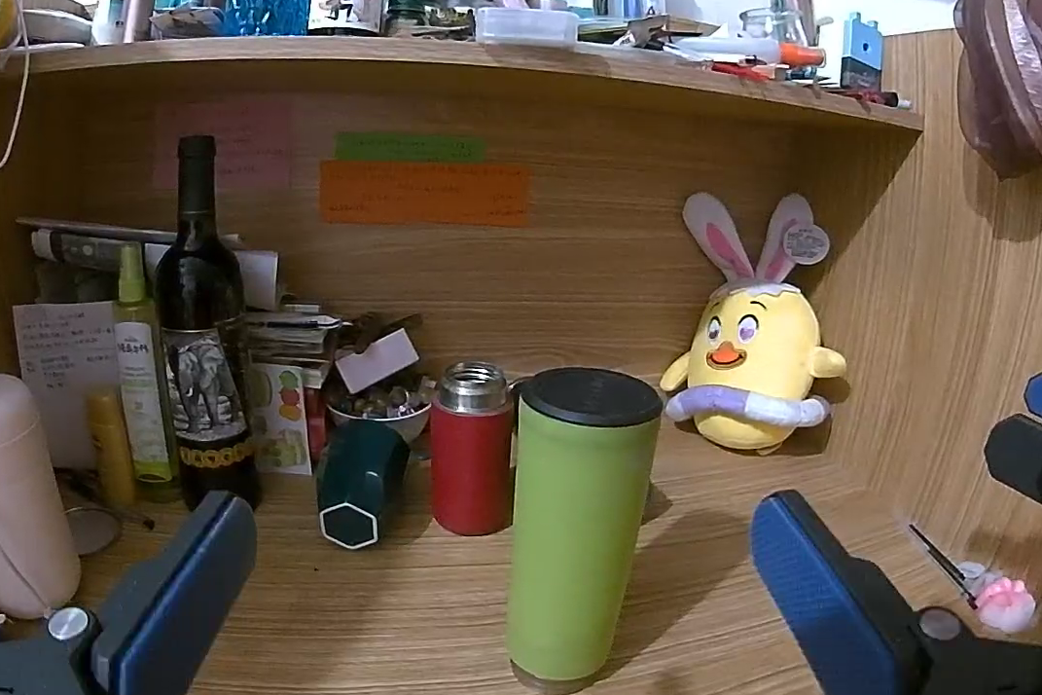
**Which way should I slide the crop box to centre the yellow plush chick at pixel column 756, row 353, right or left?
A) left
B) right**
B

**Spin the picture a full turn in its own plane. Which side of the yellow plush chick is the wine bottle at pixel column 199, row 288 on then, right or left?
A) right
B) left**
B

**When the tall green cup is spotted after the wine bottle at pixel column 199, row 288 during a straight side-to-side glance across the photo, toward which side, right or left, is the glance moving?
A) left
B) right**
B

